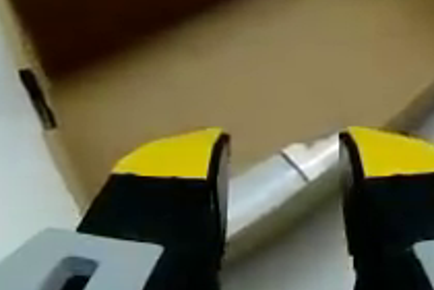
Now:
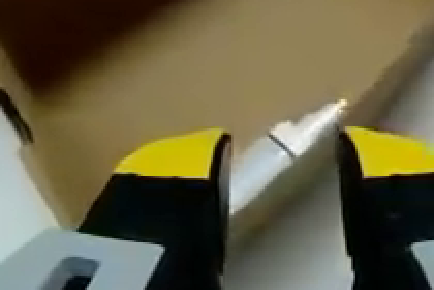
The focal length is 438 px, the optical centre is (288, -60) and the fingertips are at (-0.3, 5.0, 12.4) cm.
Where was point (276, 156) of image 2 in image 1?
[287, 173]
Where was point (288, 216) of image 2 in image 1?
[297, 233]
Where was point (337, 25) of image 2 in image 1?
[355, 61]
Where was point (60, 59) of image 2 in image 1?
[83, 52]
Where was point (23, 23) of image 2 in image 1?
[49, 12]
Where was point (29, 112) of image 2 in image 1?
[52, 99]
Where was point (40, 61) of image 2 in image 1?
[62, 51]
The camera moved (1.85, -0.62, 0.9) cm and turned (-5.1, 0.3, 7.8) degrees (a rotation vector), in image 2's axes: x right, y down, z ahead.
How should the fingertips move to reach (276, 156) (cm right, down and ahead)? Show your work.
Match in image 1: (287, 173)
Lens distortion: too large to triangulate
Depth ≈ 17.9 cm
Right of the camera ≈ -0.5 cm
Down from the camera ≈ 9.6 cm
From the fingertips = (right, down, depth) - fingertips = (-0.5, 9.6, 17.9) - (-0.3, 5.0, 12.4) = (-0.2, 4.6, 5.5) cm
Between the fingers? no
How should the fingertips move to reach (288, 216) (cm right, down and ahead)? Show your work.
Match in image 1: (297, 233)
Lens distortion: too large to triangulate
Depth ≈ 18.2 cm
Right of the camera ≈ 0.0 cm
Down from the camera ≈ 13.4 cm
From the fingertips = (right, down, depth) - fingertips = (0.0, 13.4, 18.2) - (-0.3, 5.0, 12.4) = (0.3, 8.4, 5.8) cm
Between the fingers? no
